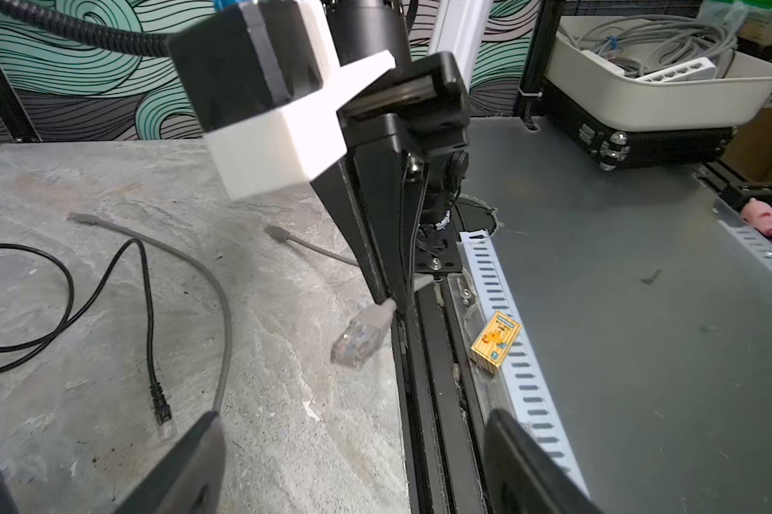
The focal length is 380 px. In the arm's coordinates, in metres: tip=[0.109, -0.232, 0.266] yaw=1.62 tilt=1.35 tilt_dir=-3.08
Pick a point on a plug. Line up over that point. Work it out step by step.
Plug: pixel (362, 336)
Spot straight below the gripper: below the picture
Error right in the picture ≈ 0.003 m
Error up in the picture ≈ 0.040 m
Picture right, in the arm's axes = (cos(yaw), sin(yaw)) = (cos(1.62), sin(1.62)) = (-0.049, 0.999)
Picture up, in the arm's axes = (-sin(yaw), cos(yaw)) = (-0.999, -0.049)
Move = error right · picture right + error up · picture up = 0.003 · (-0.049, 0.999) + 0.040 · (-0.999, -0.049) = (-0.040, 0.001) m
New position = tip + move = (0.109, -0.232) + (-0.040, 0.001) = (0.069, -0.231) m
Distance to move = √((-0.040)² + 0.001²) = 0.040 m
Lined up before the move (within 0.02 m)? 0.040 ≥ 0.02, so no
